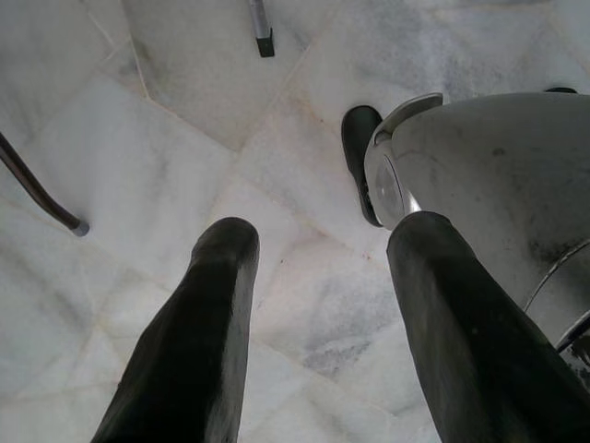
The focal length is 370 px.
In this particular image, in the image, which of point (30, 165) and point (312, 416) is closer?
point (30, 165)

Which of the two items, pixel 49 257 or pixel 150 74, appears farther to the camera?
pixel 49 257

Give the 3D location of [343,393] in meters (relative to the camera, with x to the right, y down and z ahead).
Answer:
(0.088, 0.312, 0.680)

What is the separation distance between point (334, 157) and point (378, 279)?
0.705 feet

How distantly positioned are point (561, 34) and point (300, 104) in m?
0.373

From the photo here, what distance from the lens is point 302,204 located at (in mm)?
591

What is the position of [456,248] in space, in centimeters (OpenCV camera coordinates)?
(3.5, 0.5, 8.1)

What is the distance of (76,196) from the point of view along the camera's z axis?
604 millimetres

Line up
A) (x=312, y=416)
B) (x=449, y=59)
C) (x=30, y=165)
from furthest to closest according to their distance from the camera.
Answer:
(x=312, y=416) > (x=30, y=165) > (x=449, y=59)

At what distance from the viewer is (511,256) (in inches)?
4.53

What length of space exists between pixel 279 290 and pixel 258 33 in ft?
1.308

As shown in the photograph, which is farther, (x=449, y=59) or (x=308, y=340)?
(x=308, y=340)

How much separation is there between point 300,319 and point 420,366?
22.74 inches

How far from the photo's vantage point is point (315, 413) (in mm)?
695

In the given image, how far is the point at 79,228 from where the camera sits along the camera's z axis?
0.605 m

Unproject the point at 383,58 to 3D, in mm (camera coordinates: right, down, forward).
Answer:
(125, -239, 526)

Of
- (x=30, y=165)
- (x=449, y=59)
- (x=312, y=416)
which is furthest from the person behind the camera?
(x=312, y=416)

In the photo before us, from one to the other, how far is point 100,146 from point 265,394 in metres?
0.523

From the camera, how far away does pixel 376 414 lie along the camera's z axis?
0.689 meters

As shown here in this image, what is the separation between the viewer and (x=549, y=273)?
0.337ft

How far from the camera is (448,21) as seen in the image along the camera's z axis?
50.8cm

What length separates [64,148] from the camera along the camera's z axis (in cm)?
58.3

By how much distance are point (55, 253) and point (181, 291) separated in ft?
2.273
